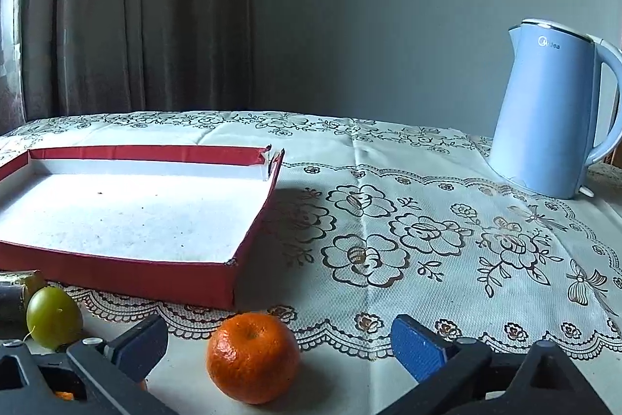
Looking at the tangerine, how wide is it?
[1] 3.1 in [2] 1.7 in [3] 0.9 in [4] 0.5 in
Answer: [2] 1.7 in
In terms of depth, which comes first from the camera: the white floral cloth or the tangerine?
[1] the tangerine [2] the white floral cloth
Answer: [1] the tangerine
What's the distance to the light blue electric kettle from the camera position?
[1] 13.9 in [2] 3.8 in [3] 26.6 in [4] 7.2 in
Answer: [1] 13.9 in
